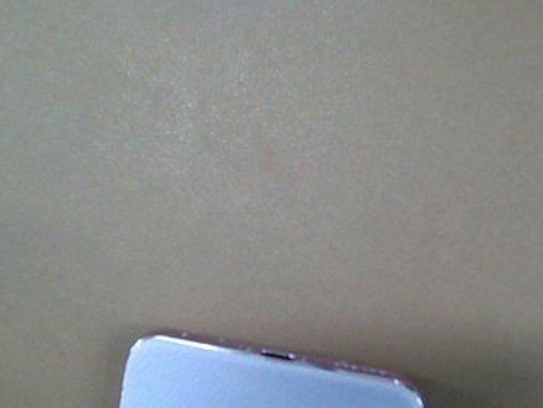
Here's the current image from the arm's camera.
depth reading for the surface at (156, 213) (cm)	15.8
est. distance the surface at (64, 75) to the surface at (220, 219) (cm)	6.0
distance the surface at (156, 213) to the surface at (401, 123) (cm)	7.1
